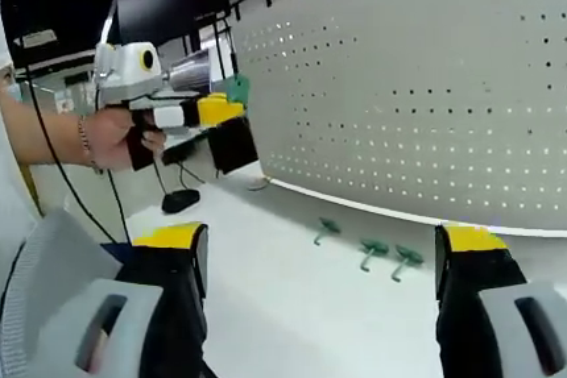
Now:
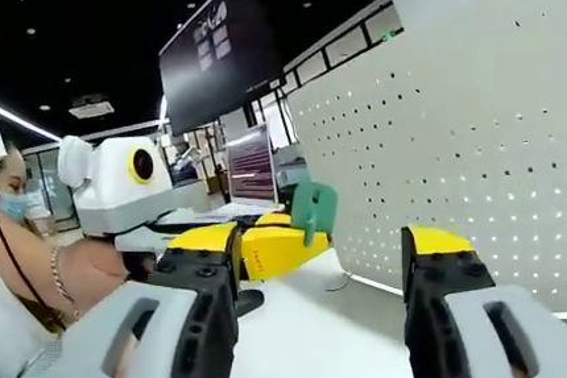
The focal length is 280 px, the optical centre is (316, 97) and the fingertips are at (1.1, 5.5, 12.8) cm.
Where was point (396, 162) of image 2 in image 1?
[325, 92]
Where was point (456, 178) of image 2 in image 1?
[379, 110]
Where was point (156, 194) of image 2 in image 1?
[153, 77]
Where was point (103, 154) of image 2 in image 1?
[126, 52]
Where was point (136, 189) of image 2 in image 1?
[143, 74]
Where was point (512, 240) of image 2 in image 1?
[418, 164]
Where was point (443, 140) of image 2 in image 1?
[371, 78]
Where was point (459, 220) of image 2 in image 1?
[377, 144]
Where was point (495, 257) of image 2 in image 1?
[403, 178]
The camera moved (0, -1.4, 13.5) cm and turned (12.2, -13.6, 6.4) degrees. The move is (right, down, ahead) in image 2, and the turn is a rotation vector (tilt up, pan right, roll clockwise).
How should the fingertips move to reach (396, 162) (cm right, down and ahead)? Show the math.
Same point in image 1: (325, 92)
Lens distortion: too large to triangulate
Depth by eye ≈ 32.8 cm
Right of the camera ≈ 9.8 cm
Down from the camera ≈ 8.1 cm
From the fingertips = (right, down, depth) − fingertips = (9.8, 8.1, 32.8) − (1.1, 5.5, 12.8) = (8.7, 2.6, 20.0) cm
Would the fingertips close on that exact spot? no
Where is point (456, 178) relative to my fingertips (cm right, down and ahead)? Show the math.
Same point in image 1: (379, 110)
Lens distortion: too large to triangulate
Depth by eye ≈ 26.1 cm
Right of the camera ≈ 14.9 cm
Down from the camera ≈ 8.6 cm
From the fingertips = (right, down, depth) − fingertips = (14.9, 8.6, 26.1) − (1.1, 5.5, 12.8) = (13.8, 3.1, 13.3) cm
Would the fingertips close on that exact spot? no
